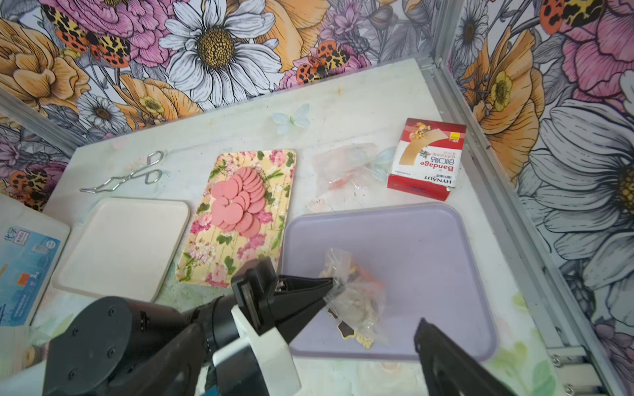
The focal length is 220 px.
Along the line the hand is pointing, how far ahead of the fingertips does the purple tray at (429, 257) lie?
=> about 0.228 metres
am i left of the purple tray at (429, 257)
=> yes
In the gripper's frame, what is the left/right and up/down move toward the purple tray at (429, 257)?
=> right 0.189 metres, down 0.142 metres
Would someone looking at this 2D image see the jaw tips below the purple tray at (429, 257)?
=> yes
